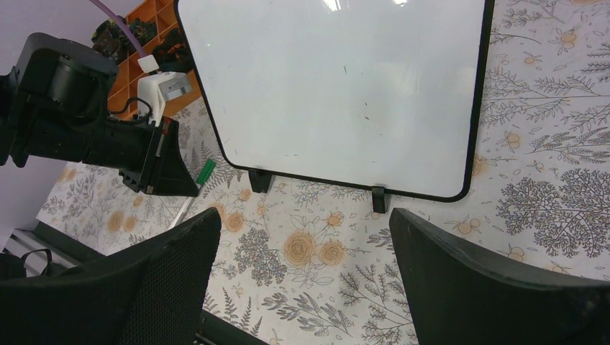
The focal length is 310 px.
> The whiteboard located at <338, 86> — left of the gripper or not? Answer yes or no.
no
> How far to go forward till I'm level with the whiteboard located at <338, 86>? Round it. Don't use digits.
sixteen centimetres
